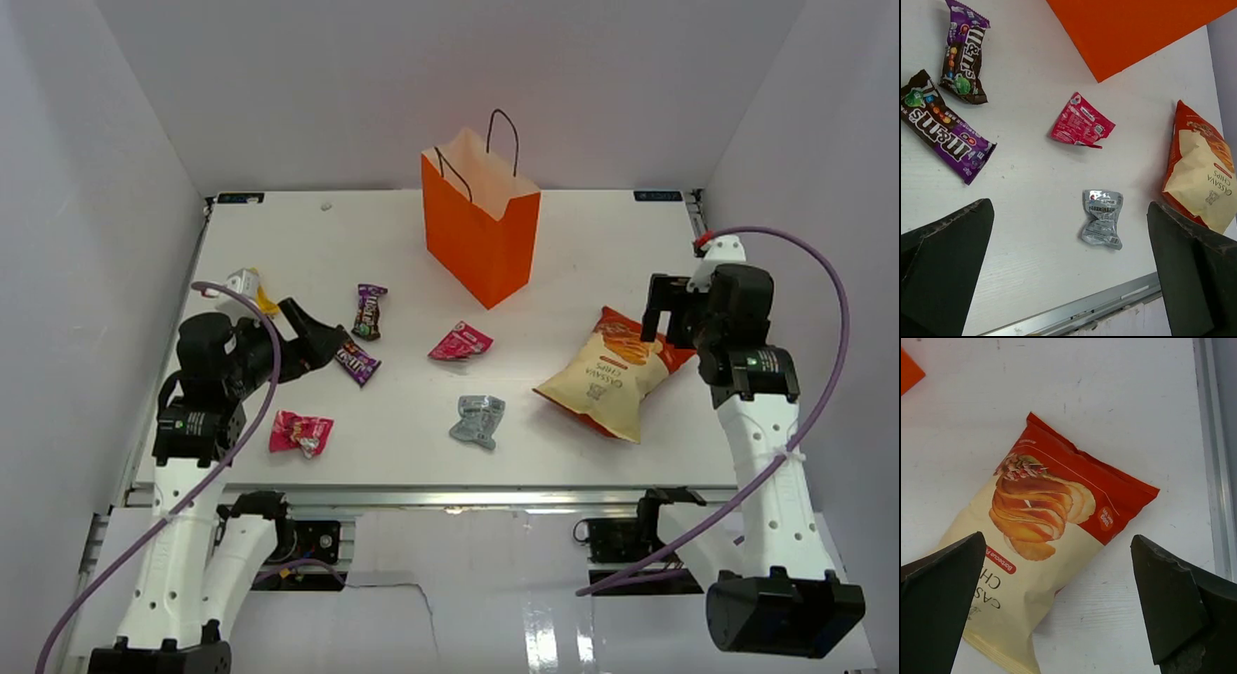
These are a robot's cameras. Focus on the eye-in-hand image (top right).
the pink packet @ 1081,124 measured width - 8 cm
